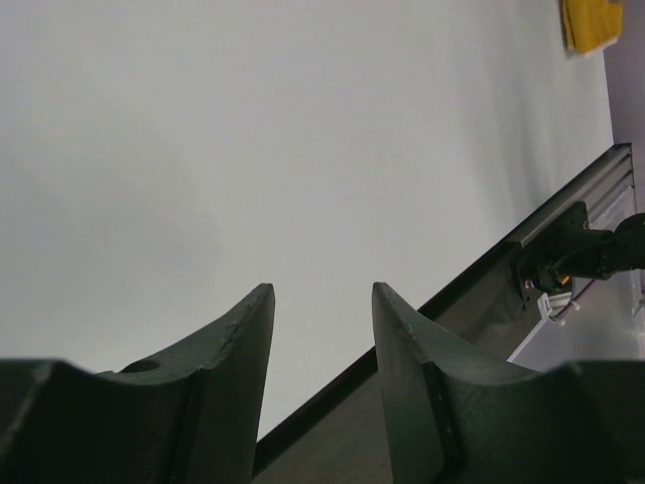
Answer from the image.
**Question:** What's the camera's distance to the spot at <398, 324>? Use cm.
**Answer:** Seen from the camera, the spot at <398, 324> lies at a depth of 10.2 cm.

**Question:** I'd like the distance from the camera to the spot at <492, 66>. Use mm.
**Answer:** The spot at <492, 66> lies at roughly 434 mm from the camera.

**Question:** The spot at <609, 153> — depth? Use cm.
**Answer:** In this image, the depth of the spot at <609, 153> is roughly 64.3 cm.

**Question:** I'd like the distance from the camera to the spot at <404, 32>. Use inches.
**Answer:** The distance between the lens and the spot at <404, 32> is 13.9 in.

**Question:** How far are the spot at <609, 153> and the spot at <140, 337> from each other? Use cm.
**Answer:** As the crow flies, the spot at <609, 153> to the spot at <140, 337> is 73.7 cm.

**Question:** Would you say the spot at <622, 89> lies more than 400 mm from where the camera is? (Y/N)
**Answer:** Y

